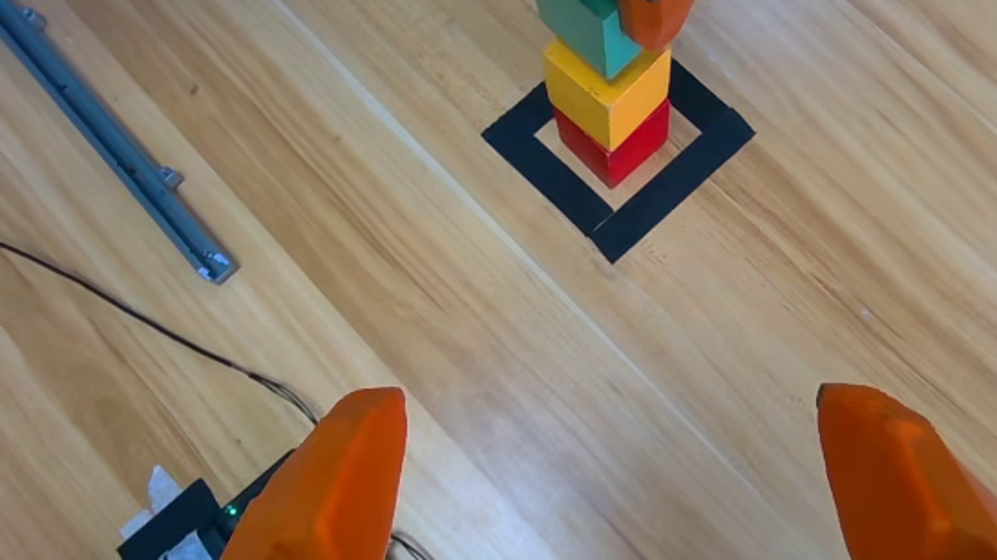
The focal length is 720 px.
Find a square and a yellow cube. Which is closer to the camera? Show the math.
Square: at (724, 132), depth ≈ 37.2 cm
Yellow cube: at (610, 110), depth ≈ 29.9 cm
Compare the depths: 29.9 < 37.2
Answer: yellow cube
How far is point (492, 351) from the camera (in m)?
0.36
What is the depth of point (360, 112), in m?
0.39
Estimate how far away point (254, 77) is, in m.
0.40
